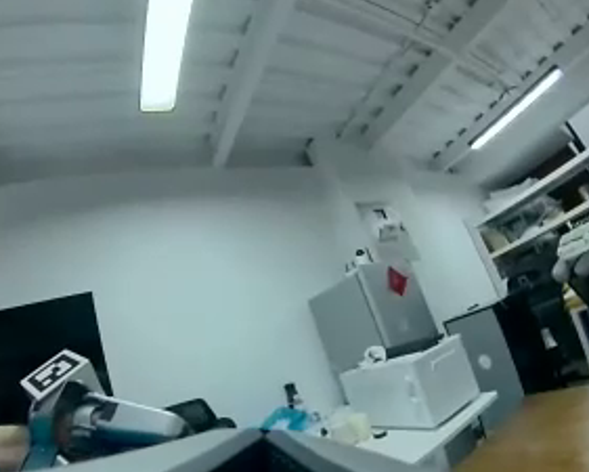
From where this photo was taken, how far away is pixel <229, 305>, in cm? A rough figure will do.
280
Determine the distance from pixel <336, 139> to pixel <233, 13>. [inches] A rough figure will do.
85
